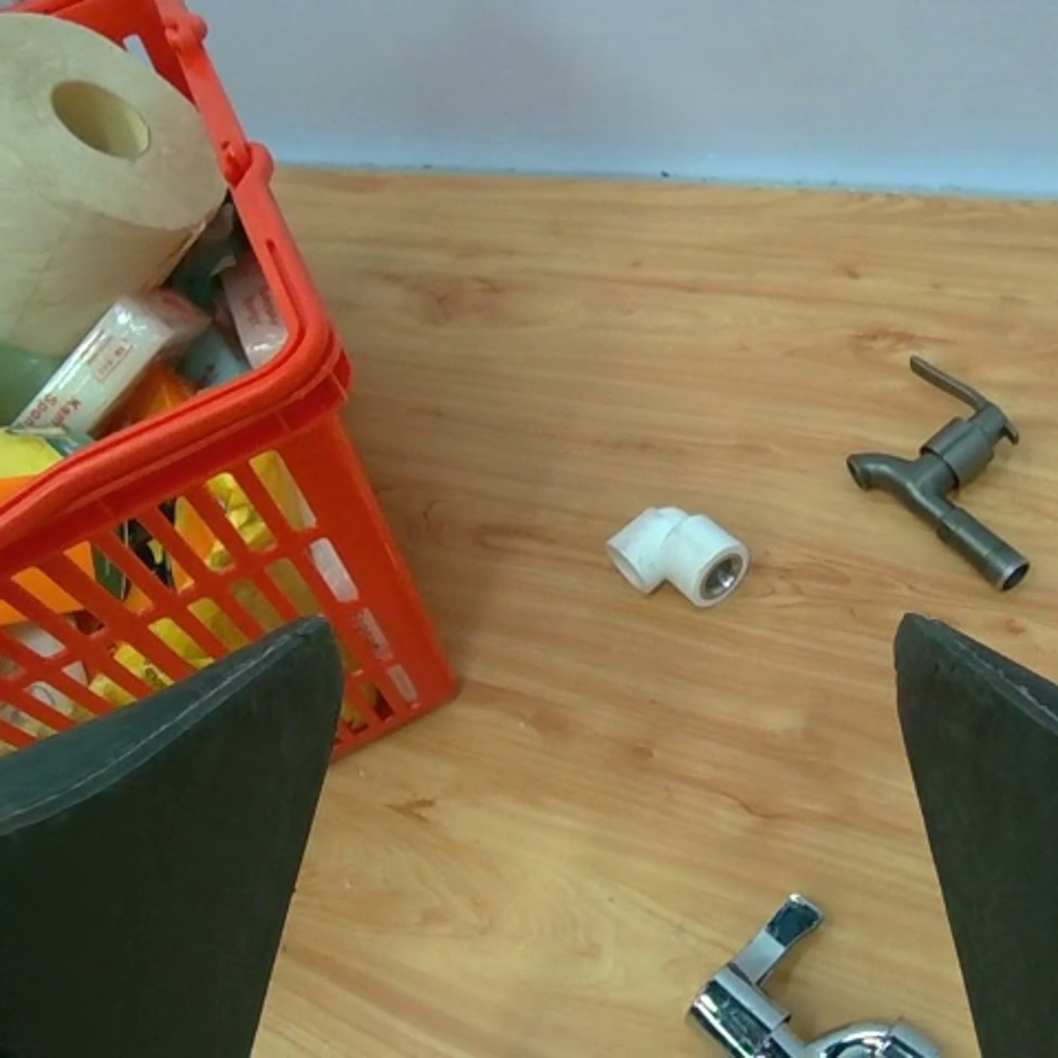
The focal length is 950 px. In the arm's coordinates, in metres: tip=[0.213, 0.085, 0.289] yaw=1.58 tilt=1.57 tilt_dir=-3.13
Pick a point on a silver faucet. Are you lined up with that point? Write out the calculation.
Silver faucet: pixel (737, 1012)
Spot straight below the gripper: (736, 1013)
Error right in the image ≈ 0.000 m
Error up in the image ≈ 0.000 m
Image right, in the arm's axes = (cos(yaw), sin(yaw)) = (cos(1.58), sin(1.58)) = (-0.009, 1.000)
Image up, in the arm's axes = (-sin(yaw), cos(yaw)) = (-1.000, -0.009)
Move = error right × image right + error up × image up = 0.000 × (-0.009, 1.000) + 0.000 × (-1.000, -0.009) = (0.000, 0.000) m
Goal = tip + move = (0.213, 0.085) + (0.000, 0.000) = (0.213, 0.085) m
Distance to move = √(0.000² + 0.000²) = 0.000 m
Lined up (within 0.02 m)? 0.000 < 0.02, so yes
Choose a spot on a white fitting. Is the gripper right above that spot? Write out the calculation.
White fitting: pixel (673, 545)
Spot straight below the gripper: (736, 1013)
Error right in the image ≈ -0.014 m
Error up in the image ≈ 0.209 m
Image right, in the arm's axes = (cos(yaw), sin(yaw)) = (cos(1.58), sin(1.58)) = (-0.009, 1.000)
Image up, in the arm's axes = (-sin(yaw), cos(yaw)) = (-1.000, -0.009)
Move = error right × image right + error up × image up = -0.014 × (-0.009, 1.000) + 0.209 × (-1.000, -0.009) = (-0.209, -0.016) m
Goal = tip + move = (0.213, 0.085) + (-0.209, -0.016) = (0.004, 0.069) m
Distance to move = √((-0.209)² + (-0.016)²) = 0.210 m
Lined up (within 0.02 m)? 0.210 ≥ 0.02, so no
